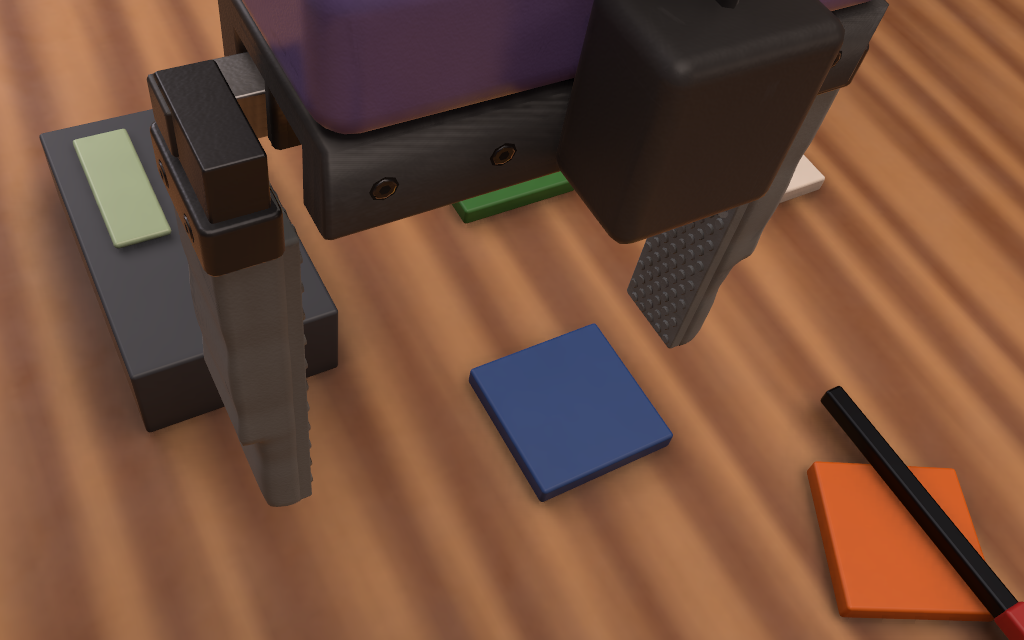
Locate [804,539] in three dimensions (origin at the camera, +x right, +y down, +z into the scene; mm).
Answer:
(149, 111, 489)

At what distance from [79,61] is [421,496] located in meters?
0.38

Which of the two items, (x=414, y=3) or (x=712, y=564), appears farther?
(x=712, y=564)

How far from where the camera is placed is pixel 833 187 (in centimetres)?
65.3

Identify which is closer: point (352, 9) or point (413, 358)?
point (352, 9)

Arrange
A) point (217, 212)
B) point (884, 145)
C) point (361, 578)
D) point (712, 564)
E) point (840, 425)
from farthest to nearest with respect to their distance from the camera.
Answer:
point (884, 145) > point (840, 425) > point (712, 564) > point (361, 578) > point (217, 212)

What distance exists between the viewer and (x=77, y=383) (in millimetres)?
482

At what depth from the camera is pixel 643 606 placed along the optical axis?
45.5 cm

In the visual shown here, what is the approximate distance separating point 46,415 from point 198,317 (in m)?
0.32

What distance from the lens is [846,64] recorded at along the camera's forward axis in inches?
7.29

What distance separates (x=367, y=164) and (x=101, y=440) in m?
0.38

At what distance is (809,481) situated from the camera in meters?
0.51

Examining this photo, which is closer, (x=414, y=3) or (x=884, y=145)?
(x=414, y=3)

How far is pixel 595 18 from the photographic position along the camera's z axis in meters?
0.14

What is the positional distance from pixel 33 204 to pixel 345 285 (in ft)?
0.60

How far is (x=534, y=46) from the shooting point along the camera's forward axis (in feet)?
0.45

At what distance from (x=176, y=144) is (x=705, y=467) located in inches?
15.73

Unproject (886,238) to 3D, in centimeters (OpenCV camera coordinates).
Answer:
(24.5, -5.3, 63.0)

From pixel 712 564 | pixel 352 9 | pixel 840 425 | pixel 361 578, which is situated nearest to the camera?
pixel 352 9

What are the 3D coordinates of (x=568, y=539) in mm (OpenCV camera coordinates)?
(28, 107, 470)

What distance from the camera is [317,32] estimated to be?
120 millimetres

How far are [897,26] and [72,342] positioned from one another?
0.66 meters

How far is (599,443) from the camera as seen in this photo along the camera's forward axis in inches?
19.34
